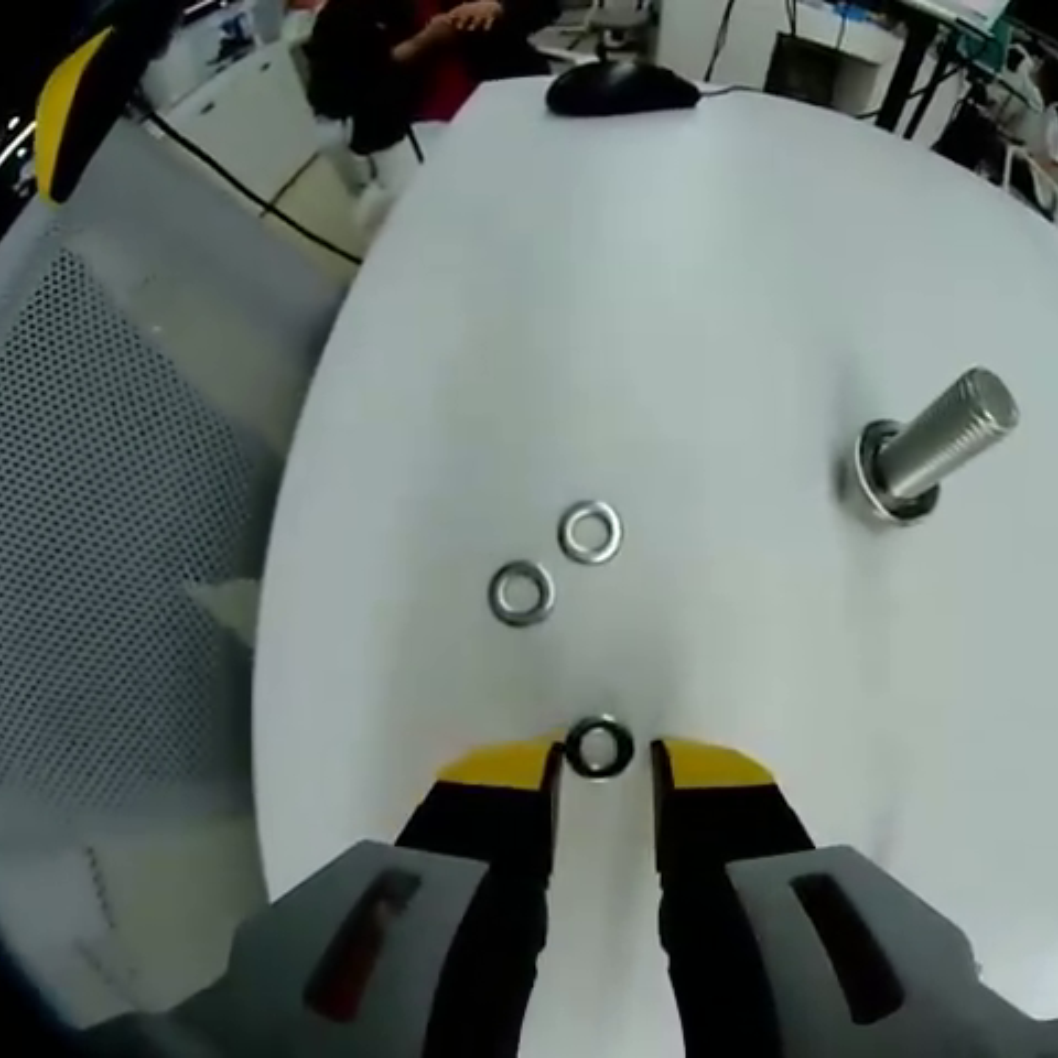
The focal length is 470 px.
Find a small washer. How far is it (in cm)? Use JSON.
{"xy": [585, 512], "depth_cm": 13.8}
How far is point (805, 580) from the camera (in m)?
0.131
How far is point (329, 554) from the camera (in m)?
0.137
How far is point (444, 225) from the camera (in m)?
0.179
